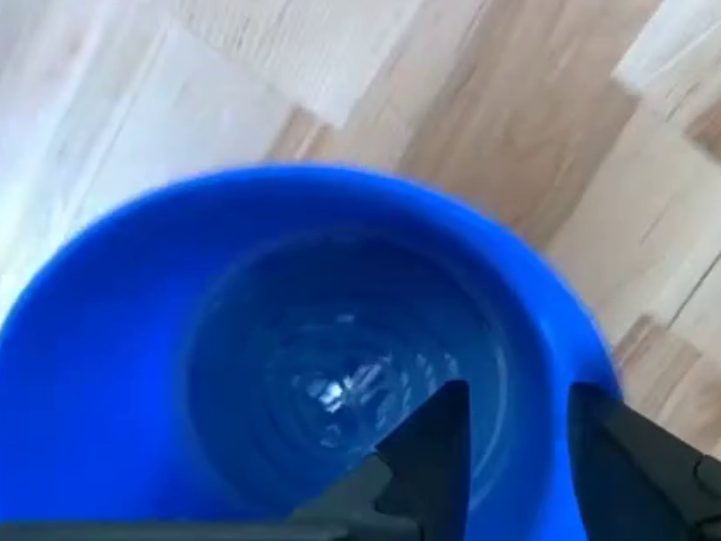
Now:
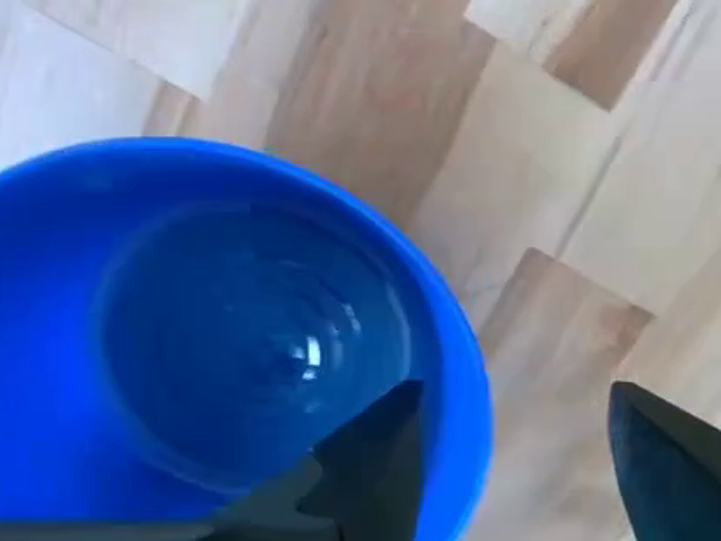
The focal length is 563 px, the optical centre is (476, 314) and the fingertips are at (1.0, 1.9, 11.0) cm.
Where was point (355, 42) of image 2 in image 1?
[500, 87]
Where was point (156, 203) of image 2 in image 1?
[277, 229]
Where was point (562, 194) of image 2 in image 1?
[684, 262]
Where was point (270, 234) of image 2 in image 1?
[383, 270]
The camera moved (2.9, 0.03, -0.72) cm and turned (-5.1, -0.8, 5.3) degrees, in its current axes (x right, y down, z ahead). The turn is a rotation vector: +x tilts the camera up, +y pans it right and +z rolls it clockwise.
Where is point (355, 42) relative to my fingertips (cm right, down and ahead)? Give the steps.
In image 1: (500, 87)
Lens distortion: small
Without the rotation = (500, 87) rotated by (5.1, 0.8, -5.3) degrees = (485, 25)
Disparity in x = 485 - 355 = 130 px
Pixels from centre = 485 - 476 = 9 px
Depth = (focal length * move right - pixels from centre * move ahead) / disparity = (563 * 2.9 - 9 * (-0.72)) / 130 = (1632.7 - (-6.48)) / 130 = 1639.18 / 130 = 12.6 cm
Right of the camera = (x - centre x) * depth / focal length = (355 - 476) * 12.6 / 563 = -2.7 cm
Down from the camera = (y - centre y) * depth / focal length = (42 - 314) * 12.6 / 563 = -6.1 cm
From the fingertips = (right, down, depth) - fingertips = (-2.7, -6.1, 12.6) - (1.0, 1.9, 11.0) = (-3.7, -8.0, 1.6) cm
Would closing now pinch that exact spot? no
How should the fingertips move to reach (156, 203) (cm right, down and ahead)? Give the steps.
In image 1: (277, 229)
Lens distortion: small
Without the rotation = (277, 229) rotated by (5.1, 0.8, -5.3) degrees = (273, 196)
Disparity in x = 273 - 156 = 117 px
Pixels from centre = 273 - 476 = -203 px
Depth = (focal length * move right - pixels from centre * move ahead) / disparity = (563 * 2.9 - (-203) * (-0.72)) / 117 = (1632.7 - 146.16) / 117 = 1486.54 / 117 = 12.7 cm
Right of the camera = (x - centre x) * depth / focal length = (156 - 476) * 12.7 / 563 = -7.2 cm
Down from the camera = (y - centre y) * depth / focal length = (203 - 314) * 12.7 / 563 = -2.5 cm
From the fingertips = (right, down, depth) - fingertips = (-7.2, -2.5, 12.7) - (1.0, 1.9, 11.0) = (-8.2, -4.4, 1.7) cm
Would closing now pinch that exact spot? no
